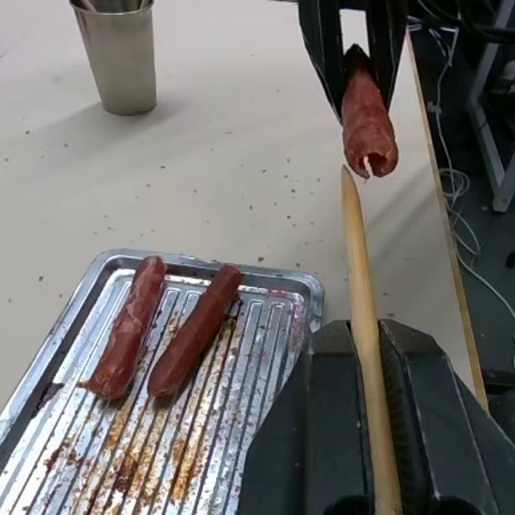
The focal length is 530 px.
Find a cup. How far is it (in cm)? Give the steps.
Position in the image: (120, 52)
Endpoints: (85, 49), (153, 48)
Size in pixels = √((153 - 85)² + (49 - 48)²) = 68 px
Actual size ≈ 5.3 cm
Distance from the camera = focal length · actual size / size in pixels = 530 · 5.3 / 68 = 41.3 cm
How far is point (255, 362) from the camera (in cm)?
27.7
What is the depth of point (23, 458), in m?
0.23
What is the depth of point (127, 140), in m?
0.43
